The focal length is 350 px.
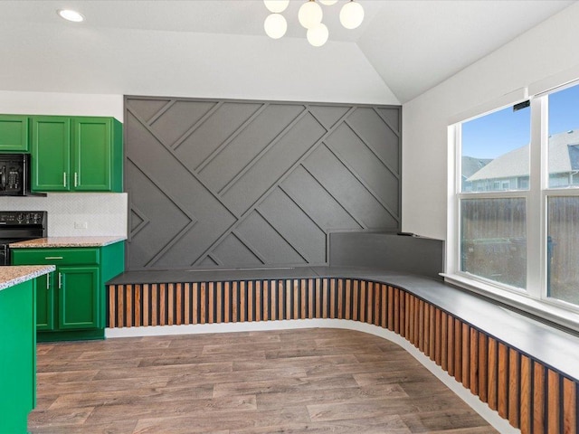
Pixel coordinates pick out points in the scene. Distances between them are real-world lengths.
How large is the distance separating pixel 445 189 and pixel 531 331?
1.63m

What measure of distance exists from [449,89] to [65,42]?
3.57 metres

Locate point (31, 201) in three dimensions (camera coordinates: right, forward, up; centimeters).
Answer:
(-276, 373, 17)

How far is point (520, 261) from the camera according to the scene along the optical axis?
257cm

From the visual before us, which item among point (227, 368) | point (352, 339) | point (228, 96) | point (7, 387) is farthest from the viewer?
point (228, 96)

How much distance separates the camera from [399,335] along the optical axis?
3203 mm

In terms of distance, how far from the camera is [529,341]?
1.88 m

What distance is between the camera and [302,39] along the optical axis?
11.0 ft

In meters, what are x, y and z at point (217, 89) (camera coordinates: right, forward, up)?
(-0.80, 3.86, 1.42)

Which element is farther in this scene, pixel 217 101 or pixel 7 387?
pixel 217 101

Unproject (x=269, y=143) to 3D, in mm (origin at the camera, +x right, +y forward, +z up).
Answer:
(-239, 4090, 864)

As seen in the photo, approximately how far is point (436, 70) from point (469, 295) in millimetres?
2038

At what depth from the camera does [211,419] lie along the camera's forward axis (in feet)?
6.86

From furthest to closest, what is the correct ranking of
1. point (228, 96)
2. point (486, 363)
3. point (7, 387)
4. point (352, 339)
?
point (228, 96), point (352, 339), point (486, 363), point (7, 387)

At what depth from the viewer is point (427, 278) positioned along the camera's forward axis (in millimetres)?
3492

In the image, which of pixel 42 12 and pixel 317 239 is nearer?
pixel 42 12

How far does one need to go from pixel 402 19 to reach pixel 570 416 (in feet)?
9.19

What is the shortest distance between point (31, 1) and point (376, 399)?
12.7 ft

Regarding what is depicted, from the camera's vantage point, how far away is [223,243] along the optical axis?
4.04m

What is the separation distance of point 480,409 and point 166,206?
3.38 metres

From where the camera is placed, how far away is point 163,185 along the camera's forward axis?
3912 mm

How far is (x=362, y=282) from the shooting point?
11.7ft

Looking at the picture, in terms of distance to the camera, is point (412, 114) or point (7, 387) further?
point (412, 114)
